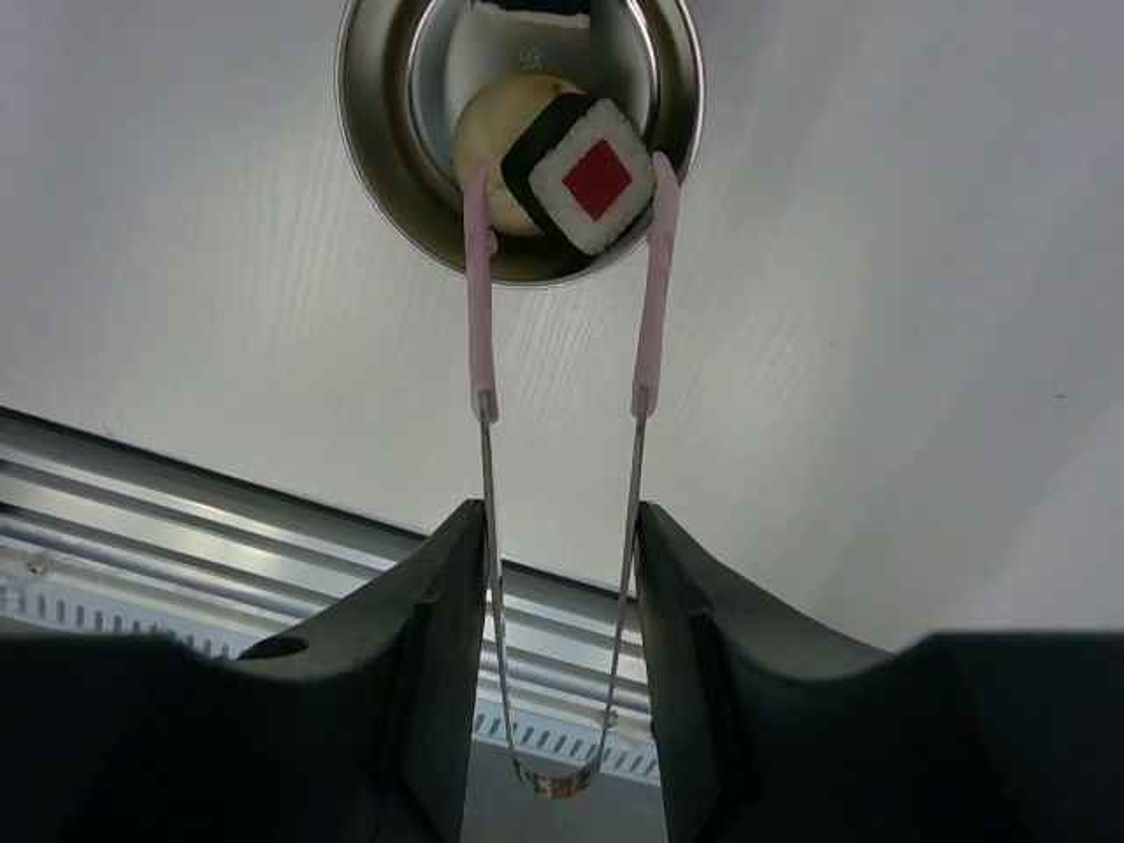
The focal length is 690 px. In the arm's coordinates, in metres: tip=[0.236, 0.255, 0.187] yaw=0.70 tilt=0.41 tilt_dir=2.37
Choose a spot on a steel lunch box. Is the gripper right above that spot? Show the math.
Steel lunch box: pixel (378, 158)
Where the gripper would land: (583, 292)
Offset right in the image ≈ -0.071 m
Offset up in the image ≈ 0.062 m
Image right, in the arm's axes = (cos(yaw), sin(yaw)) = (cos(0.70), sin(0.70)) = (0.765, 0.644)
Image up, in the arm's axes = (-sin(yaw), cos(yaw)) = (-0.644, 0.765)
Move = offset right × image right + offset up × image up = -0.071 × (0.765, 0.644) + 0.062 × (-0.644, 0.765) = (-0.094, 0.002) m
New position = tip + move = (0.236, 0.255) + (-0.094, 0.002) = (0.142, 0.257) m
Distance to move = √((-0.094)² + 0.002²) = 0.094 m
Lined up (within 0.02 m)? 0.094 ≥ 0.02, so no
